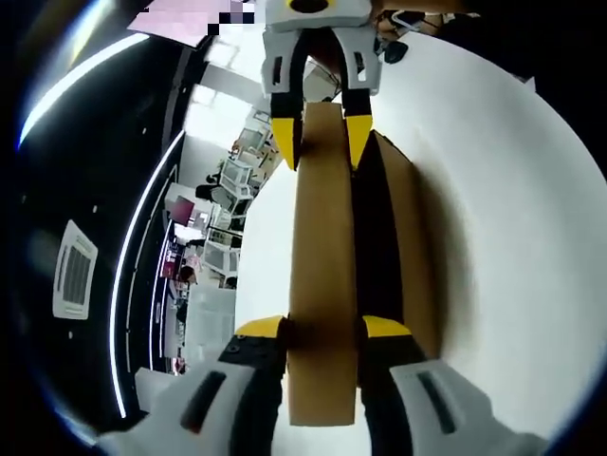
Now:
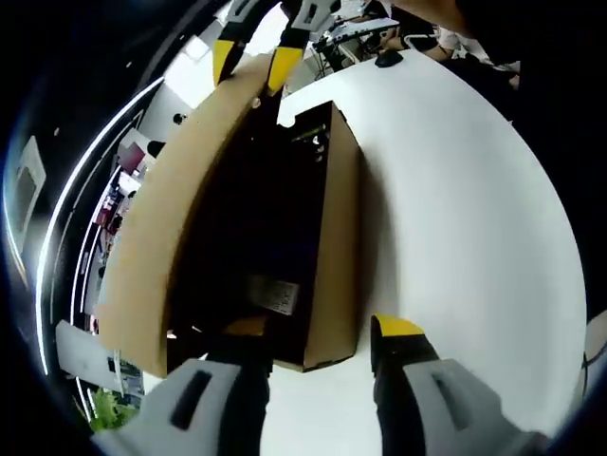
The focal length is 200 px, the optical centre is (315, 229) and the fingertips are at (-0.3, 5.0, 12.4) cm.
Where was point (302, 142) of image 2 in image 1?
[362, 179]
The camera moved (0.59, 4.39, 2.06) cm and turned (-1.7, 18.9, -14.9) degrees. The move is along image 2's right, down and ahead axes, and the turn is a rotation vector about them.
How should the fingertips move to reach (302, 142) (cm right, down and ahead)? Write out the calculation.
In image 1: (362, 179)
Lens distortion: too large to triangulate
Estimated depth ≈ 25.3 cm
Right of the camera ≈ -1.9 cm
Down from the camera ≈ -11.9 cm
Offset = (right, down, depth) − fingertips = (-1.9, -11.9, 25.3) − (-0.3, 5.0, 12.4) = (-1.6, -16.9, 12.9) cm
Between the fingers? no
